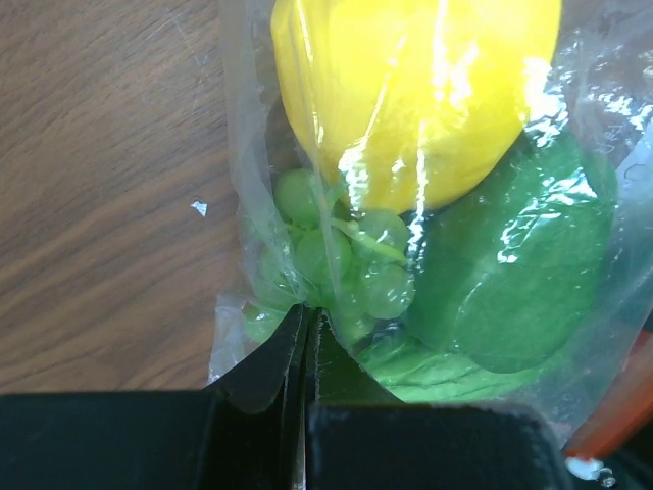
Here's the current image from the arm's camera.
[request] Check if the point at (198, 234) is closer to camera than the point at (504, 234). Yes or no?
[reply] no
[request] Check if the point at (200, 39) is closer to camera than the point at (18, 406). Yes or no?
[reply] no
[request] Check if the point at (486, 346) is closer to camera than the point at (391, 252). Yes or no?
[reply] no
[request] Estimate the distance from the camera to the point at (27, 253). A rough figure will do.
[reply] The point at (27, 253) has a depth from the camera of 18 cm.
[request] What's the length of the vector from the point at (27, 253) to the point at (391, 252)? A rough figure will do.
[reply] The segment joining the point at (27, 253) and the point at (391, 252) has a length of 17 cm.
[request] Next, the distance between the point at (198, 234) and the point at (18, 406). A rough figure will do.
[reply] The distance of the point at (198, 234) from the point at (18, 406) is about 16 cm.
